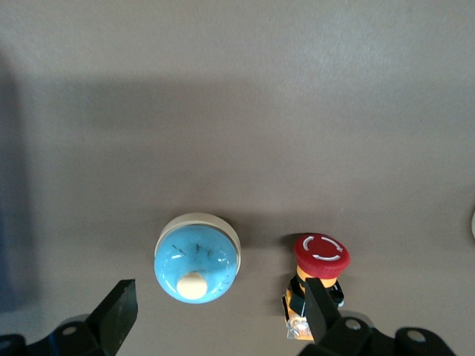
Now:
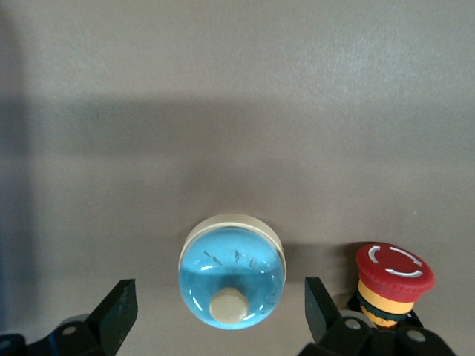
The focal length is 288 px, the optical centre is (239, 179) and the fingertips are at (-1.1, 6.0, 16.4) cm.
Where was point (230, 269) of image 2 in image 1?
[192, 258]
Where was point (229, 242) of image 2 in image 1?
[192, 238]
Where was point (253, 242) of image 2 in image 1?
[211, 237]
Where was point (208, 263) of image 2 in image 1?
[177, 253]
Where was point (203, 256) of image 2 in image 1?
[172, 249]
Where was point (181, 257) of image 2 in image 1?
[156, 248]
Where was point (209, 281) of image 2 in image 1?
[177, 267]
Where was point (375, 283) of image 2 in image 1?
[305, 266]
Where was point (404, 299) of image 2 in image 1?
[328, 276]
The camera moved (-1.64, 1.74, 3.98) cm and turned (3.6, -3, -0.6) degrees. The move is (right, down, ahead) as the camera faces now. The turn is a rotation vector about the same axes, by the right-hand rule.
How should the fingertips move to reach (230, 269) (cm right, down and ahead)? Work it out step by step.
Match in image 1: (192, 258)
Lens distortion: small
Without the rotation = (192, 258) rotated by (-3.6, 3, 0.6) degrees = (206, 277)
Disparity in x = 206 - 230 = -24 px
Pixels from centre = 206 - 239 = -33 px
Depth = (focal length * move right - pixels from centre * move ahead) / disparity = (288 * (-1.64) - (-33) * 3.98) / (-24) = (-472.32 - (-131.34)) / (-24) = -340.98 / (-24) = 14.2 cm
Right of the camera = (x - centre x) * depth / focal length = (230 - 239) * 14.2 / 288 = -0.4 cm
Down from the camera = (y - centre y) * depth / focal length = (269 - 179) * 14.2 / 288 = 4.4 cm
Offset = (right, down, depth) - fingertips = (-0.4, 4.4, 14.2) - (-1.1, 6.0, 16.4) = (0.7, -1.6, -2.2) cm
Between the fingers? maybe
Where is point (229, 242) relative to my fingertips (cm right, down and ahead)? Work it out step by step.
Match in image 1: (192, 238)
Lens distortion: small
Without the rotation = (192, 238) rotated by (-3.6, 3, 0.6) degrees = (206, 256)
Disparity in x = 206 - 229 = -23 px
Pixels from centre = 206 - 239 = -33 px
Depth = (focal length * move right - pixels from centre * move ahead) / disparity = (288 * (-1.64) - (-33) * 3.98) / (-23) = (-472.32 - (-131.34)) / (-23) = -340.98 / (-23) = 14.8 cm
Right of the camera = (x - centre x) * depth / focal length = (229 - 239) * 14.8 / 288 = -0.5 cm
Down from the camera = (y - centre y) * depth / focal length = (242 - 179) * 14.8 / 288 = 3.2 cm
Offset = (right, down, depth) - fingertips = (-0.5, 3.2, 14.8) - (-1.1, 6.0, 16.4) = (0.6, -2.8, -1.6) cm
Between the fingers? no
